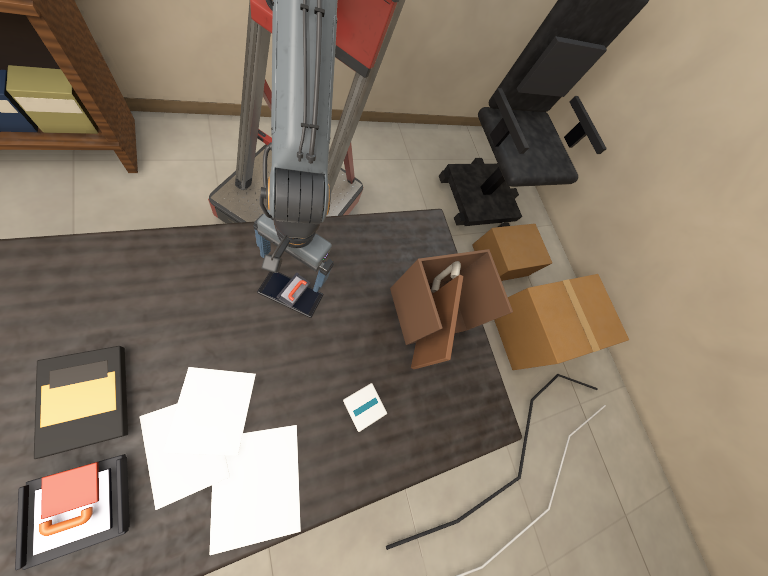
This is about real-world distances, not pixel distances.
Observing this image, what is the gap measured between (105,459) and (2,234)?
4.495ft

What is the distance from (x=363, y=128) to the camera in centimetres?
212.2

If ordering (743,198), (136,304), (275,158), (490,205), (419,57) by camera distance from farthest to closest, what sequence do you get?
(490,205) > (419,57) > (743,198) > (136,304) > (275,158)

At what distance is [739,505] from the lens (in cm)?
161.6

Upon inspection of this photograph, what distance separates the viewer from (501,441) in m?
0.911

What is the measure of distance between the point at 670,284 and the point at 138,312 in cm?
239.2

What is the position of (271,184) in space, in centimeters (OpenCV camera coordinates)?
(-15.1, -13.9, 42.2)

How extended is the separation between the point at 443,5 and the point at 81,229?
2.029 m

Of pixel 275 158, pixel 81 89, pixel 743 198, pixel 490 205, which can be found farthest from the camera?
pixel 490 205

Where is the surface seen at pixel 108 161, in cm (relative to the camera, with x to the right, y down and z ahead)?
(-135.5, -62.2, 154.7)

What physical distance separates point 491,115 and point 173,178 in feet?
5.582

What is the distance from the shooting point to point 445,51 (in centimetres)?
182.0

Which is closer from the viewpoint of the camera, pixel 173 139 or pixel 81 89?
pixel 81 89

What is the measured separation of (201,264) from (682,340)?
91.98 inches

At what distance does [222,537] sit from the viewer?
0.655 metres

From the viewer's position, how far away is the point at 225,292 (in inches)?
32.30

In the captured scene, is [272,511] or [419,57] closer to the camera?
[272,511]

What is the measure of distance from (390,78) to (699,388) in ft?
8.071

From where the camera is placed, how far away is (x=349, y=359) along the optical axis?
859 mm

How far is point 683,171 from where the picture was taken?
63.78 inches

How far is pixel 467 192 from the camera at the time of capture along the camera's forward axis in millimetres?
2060

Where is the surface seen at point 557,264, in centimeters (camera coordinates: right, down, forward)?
(123.8, -16.8, 224.3)
